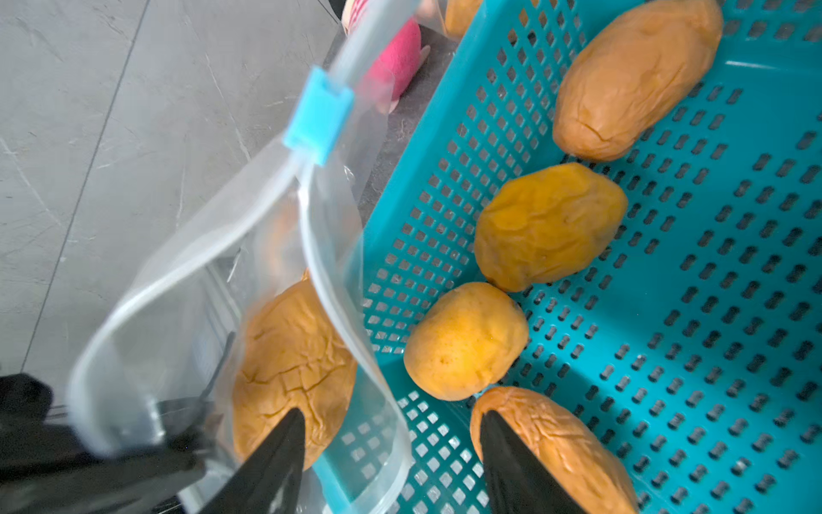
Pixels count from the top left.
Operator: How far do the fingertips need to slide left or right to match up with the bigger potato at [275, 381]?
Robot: Left by 4.3 centimetres
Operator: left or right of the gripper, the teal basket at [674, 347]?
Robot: Right
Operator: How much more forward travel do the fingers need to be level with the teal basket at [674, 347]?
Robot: About 6.6 centimetres
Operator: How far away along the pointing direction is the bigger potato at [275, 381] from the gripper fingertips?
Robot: About 1.0 centimetres
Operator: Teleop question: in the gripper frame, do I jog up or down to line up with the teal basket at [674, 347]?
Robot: Down
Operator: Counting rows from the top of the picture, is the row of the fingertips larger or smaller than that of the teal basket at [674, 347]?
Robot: Larger
